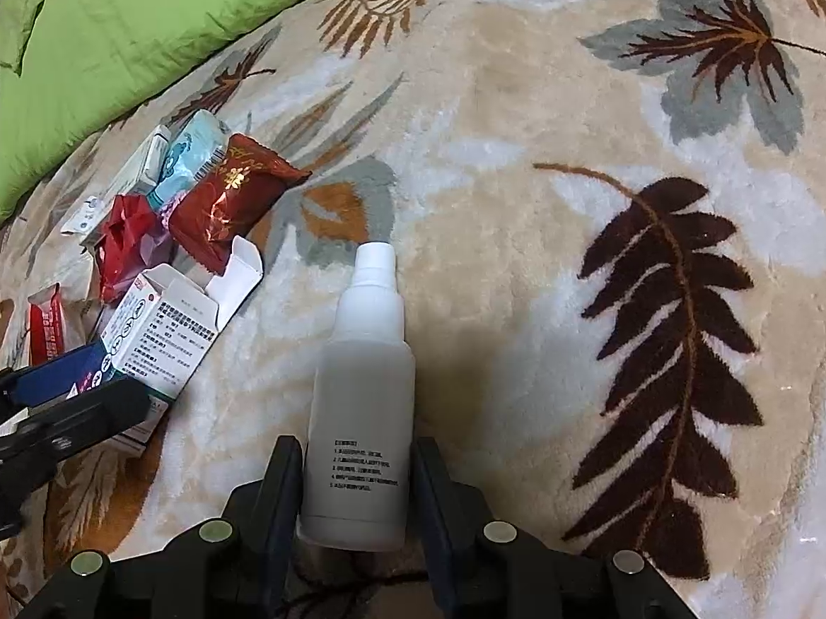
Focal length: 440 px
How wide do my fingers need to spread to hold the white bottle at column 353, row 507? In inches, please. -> 1.1 in
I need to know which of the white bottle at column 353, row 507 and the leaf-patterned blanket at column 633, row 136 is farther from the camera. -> the leaf-patterned blanket
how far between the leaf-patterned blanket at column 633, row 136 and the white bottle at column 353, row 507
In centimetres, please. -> 15.8 cm
